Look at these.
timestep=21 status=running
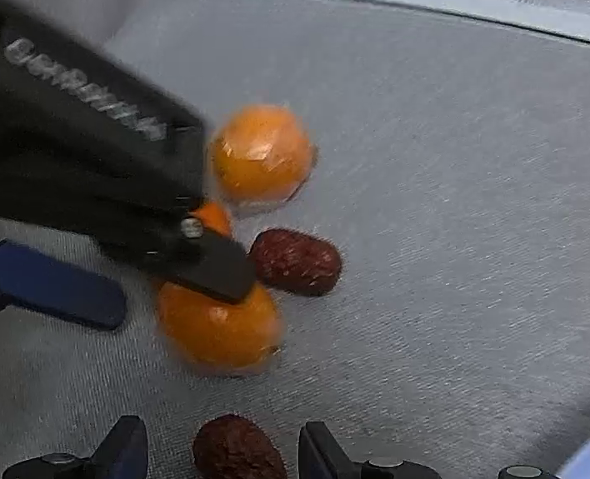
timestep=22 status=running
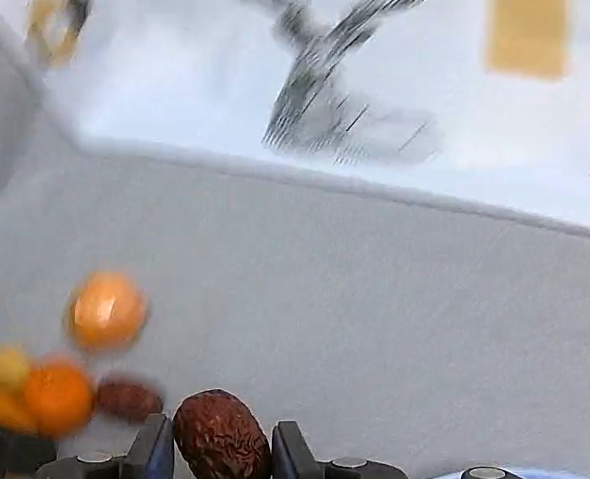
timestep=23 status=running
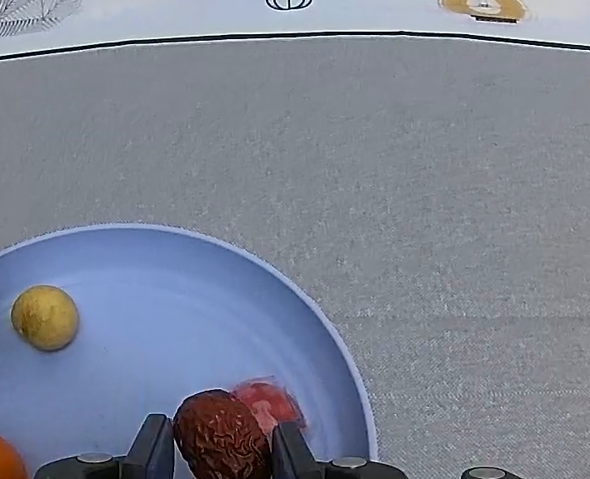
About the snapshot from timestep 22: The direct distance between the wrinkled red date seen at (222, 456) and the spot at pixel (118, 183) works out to 316 mm.
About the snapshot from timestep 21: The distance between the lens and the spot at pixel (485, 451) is 178 mm.
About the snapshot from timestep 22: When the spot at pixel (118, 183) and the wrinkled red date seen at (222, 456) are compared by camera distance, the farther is the spot at pixel (118, 183).
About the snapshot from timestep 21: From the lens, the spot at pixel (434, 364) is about 200 mm away.
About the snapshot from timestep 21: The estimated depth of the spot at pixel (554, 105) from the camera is 271 mm.
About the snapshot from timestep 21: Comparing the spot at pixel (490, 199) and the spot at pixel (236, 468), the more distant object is the spot at pixel (490, 199).
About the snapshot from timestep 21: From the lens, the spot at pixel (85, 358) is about 220 mm away.
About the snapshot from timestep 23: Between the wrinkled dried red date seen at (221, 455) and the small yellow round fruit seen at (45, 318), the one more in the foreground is the wrinkled dried red date.
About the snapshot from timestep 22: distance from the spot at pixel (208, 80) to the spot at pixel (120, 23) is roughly 99 mm
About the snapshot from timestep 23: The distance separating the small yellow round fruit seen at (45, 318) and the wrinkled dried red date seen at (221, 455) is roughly 125 mm.
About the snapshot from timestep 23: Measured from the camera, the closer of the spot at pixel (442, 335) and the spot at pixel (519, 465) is the spot at pixel (519, 465).
